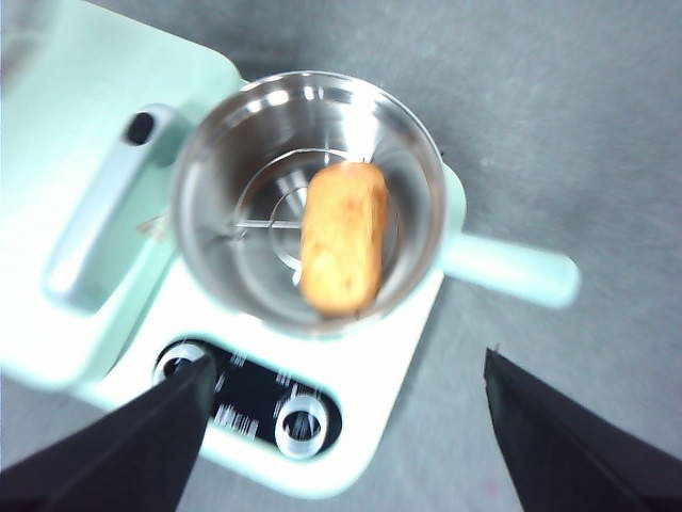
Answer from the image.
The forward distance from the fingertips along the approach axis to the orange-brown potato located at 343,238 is 15 cm.
